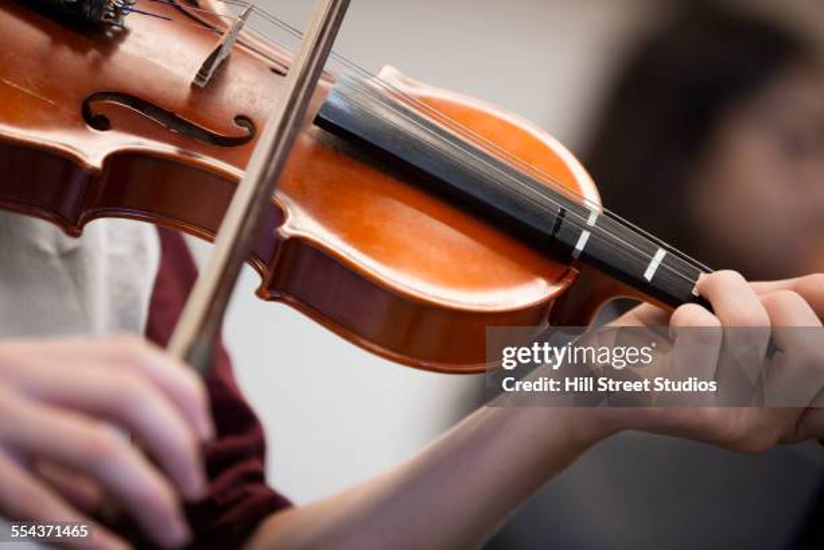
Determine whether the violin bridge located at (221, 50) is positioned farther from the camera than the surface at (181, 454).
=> Yes.
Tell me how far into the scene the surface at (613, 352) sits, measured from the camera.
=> 56.4cm.
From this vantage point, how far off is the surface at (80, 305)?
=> 65.2cm.
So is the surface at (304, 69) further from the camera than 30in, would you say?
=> No.
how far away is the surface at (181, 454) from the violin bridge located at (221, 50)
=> 29.8cm.
